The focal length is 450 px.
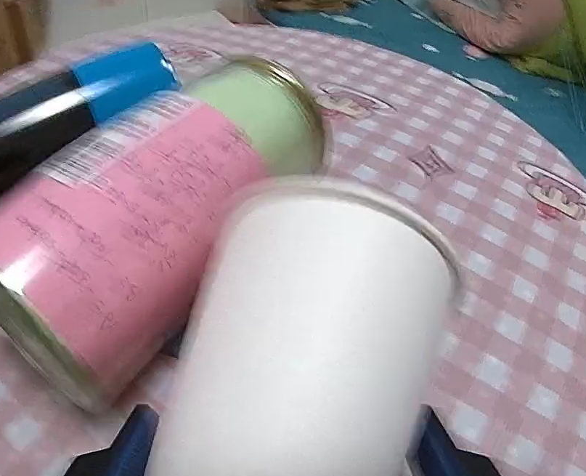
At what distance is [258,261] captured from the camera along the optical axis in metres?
0.101

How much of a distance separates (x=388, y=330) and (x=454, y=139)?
20.5cm

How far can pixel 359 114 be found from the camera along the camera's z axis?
0.903 ft

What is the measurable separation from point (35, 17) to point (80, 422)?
4.924 feet

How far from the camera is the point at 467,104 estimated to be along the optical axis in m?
0.302

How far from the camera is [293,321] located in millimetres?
91

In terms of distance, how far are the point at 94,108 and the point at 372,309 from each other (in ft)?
0.488

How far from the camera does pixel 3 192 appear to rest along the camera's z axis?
0.515ft

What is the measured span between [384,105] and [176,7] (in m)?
1.461

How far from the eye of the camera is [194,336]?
0.102 m

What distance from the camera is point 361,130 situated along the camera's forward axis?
0.260 m

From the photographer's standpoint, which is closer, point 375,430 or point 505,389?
point 375,430

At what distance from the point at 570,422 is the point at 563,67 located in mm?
1355

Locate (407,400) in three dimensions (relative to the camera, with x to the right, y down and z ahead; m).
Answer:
(0.026, 0.035, 0.092)

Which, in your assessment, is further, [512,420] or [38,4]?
[38,4]

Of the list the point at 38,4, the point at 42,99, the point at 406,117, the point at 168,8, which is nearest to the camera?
the point at 42,99

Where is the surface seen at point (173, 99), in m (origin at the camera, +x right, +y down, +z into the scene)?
(-0.040, -0.048, 0.143)

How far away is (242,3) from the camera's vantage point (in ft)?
4.999

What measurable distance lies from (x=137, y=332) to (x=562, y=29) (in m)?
1.423

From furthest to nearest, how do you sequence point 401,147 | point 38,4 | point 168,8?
point 168,8 → point 38,4 → point 401,147

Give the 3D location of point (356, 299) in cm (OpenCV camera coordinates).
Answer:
(1.4, 1.3, 9.3)

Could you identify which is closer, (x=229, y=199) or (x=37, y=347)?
(x=37, y=347)

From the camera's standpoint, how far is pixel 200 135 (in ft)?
0.451
